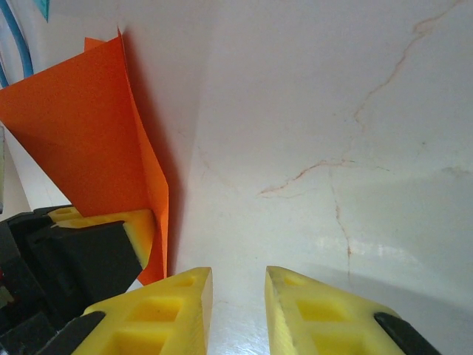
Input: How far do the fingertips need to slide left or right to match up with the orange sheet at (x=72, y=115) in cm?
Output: 9.6cm to the left
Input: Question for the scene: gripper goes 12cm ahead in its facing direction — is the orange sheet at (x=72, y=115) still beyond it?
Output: no
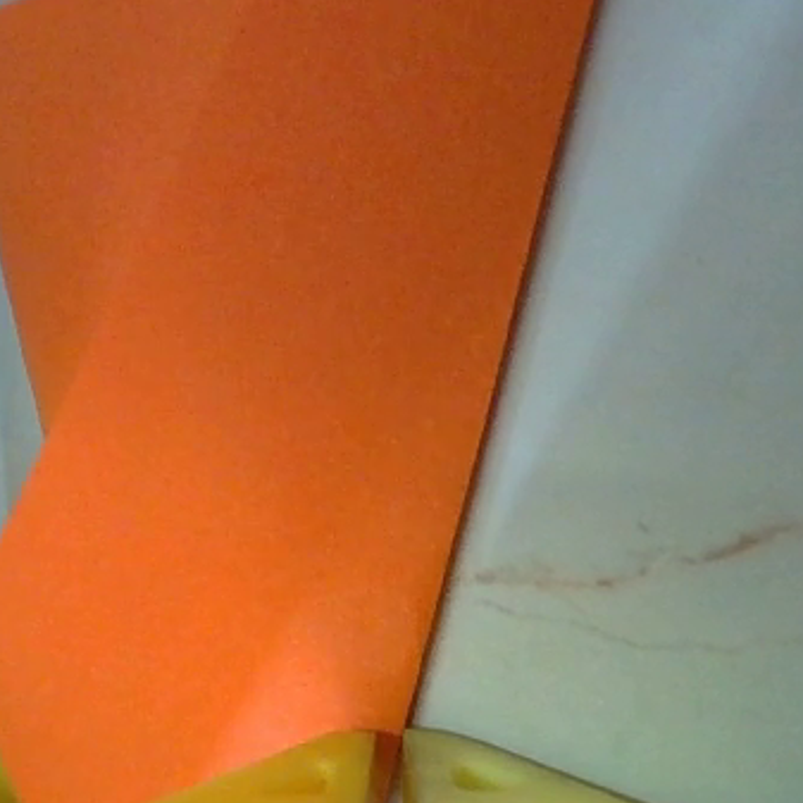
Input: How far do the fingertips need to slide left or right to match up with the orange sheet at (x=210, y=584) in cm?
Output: 1.9cm to the left
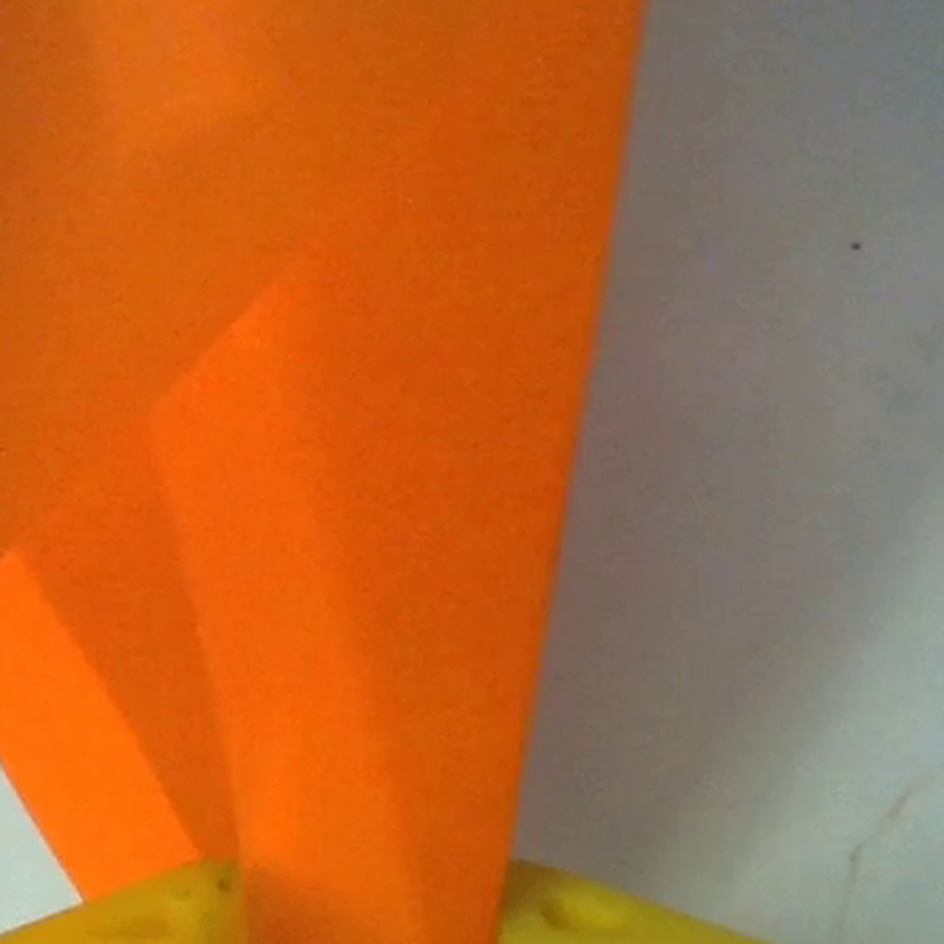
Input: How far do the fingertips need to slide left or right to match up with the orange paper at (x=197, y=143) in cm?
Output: 1.6cm to the left
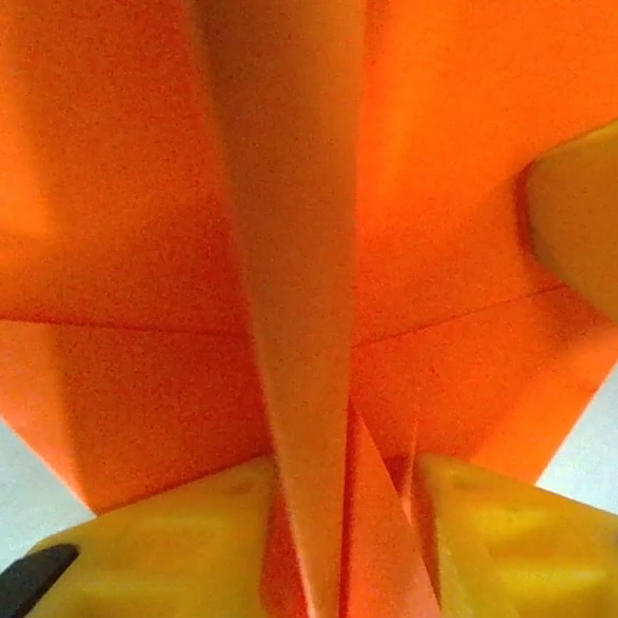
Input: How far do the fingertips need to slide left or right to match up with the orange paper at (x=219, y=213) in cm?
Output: 1.9cm to the left
